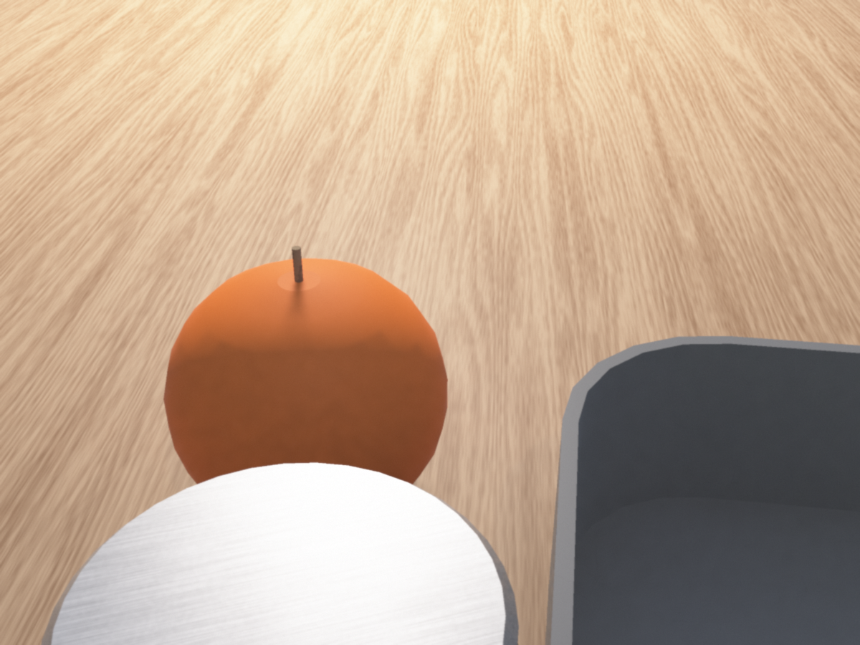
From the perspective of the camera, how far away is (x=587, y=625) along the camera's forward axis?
0.265 meters

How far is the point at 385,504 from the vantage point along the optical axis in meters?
0.162

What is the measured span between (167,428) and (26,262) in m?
0.152

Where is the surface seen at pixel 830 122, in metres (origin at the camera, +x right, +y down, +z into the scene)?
(0.240, -0.120, 0.592)

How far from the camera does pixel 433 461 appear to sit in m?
0.327

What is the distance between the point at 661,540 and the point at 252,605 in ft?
0.579

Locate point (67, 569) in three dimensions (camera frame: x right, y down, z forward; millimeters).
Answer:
(-105, 71, 287)

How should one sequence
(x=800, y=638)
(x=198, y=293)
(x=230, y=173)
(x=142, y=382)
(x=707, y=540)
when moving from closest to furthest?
(x=800, y=638)
(x=707, y=540)
(x=142, y=382)
(x=198, y=293)
(x=230, y=173)

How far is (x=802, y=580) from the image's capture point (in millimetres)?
278

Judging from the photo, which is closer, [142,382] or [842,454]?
[842,454]

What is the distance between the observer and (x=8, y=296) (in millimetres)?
421

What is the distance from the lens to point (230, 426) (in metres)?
0.257

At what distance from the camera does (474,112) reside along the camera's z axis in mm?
609

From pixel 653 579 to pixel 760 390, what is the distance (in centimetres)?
6.2

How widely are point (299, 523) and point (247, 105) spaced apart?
1.646 ft

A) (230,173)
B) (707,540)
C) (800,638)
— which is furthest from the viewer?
(230,173)

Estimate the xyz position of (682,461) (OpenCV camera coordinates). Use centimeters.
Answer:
(7.6, 4.2, 29.9)

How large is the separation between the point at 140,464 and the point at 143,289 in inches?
4.69

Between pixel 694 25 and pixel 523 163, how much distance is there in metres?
0.316

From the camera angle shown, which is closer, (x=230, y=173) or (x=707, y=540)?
(x=707, y=540)

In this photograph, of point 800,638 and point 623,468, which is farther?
point 623,468

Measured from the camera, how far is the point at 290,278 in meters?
0.276

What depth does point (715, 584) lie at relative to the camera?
277 millimetres
